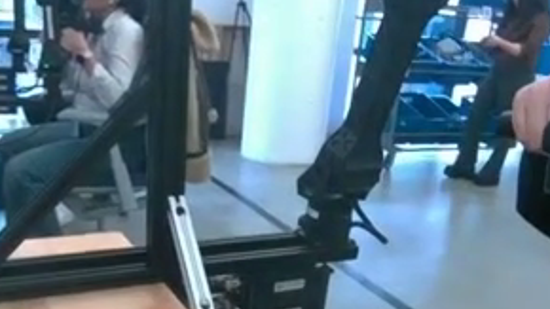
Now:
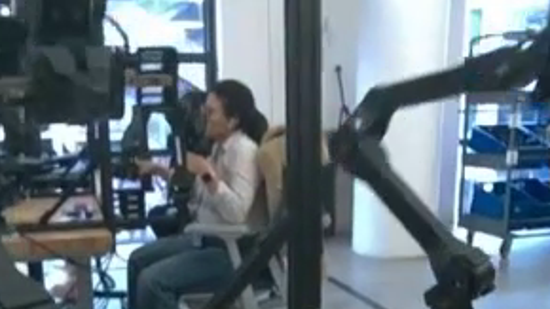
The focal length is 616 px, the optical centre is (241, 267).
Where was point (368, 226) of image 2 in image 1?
[260, 130]
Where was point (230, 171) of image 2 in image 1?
[109, 53]
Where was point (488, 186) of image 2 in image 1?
hidden
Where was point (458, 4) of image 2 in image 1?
out of view
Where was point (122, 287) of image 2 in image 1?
out of view
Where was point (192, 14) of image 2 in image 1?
out of view
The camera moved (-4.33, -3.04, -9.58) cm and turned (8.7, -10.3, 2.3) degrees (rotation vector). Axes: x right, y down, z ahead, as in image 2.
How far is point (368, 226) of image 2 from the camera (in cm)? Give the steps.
Same point in image 1: (260, 130)
Lens distortion: small
Corrected for the turn = (260, 130) rotated by (-8.7, 10.3, -2.3) degrees = (367, 221)
Shift in y = 221 - 226 = -5 px, too small to triangulate
Depth ≈ 452.6 cm
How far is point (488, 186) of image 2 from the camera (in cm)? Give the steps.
Same point in image 1: hidden, so can't triangulate
Depth ≈ 467.0 cm
